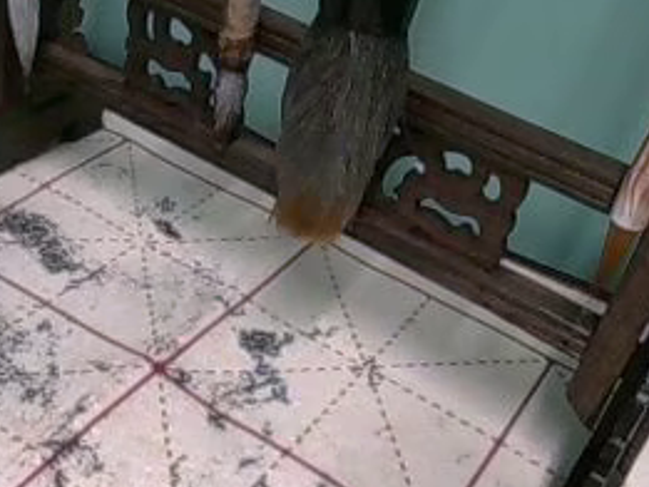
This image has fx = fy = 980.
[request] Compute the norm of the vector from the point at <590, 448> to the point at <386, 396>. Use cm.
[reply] 7.6
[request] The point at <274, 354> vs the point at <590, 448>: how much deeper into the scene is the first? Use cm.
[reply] 6.3
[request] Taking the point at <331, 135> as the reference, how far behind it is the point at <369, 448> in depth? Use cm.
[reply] 4.6
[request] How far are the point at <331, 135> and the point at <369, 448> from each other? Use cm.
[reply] 10.2
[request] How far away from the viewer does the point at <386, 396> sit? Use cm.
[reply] 31.9
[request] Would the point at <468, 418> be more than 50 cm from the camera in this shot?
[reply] No.
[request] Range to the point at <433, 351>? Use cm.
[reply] 33.9
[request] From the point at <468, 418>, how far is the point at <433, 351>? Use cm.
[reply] 3.0
